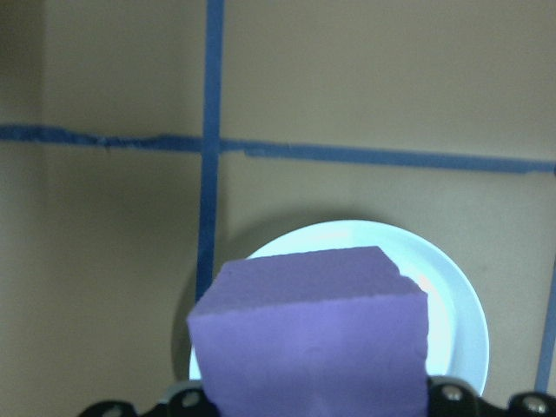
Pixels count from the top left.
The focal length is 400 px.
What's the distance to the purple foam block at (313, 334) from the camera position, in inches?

4 in

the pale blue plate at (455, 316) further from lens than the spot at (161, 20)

Yes

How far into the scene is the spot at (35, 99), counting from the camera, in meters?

0.25 m

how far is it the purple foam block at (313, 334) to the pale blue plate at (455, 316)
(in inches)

9 in

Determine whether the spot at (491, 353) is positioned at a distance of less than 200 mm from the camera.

No

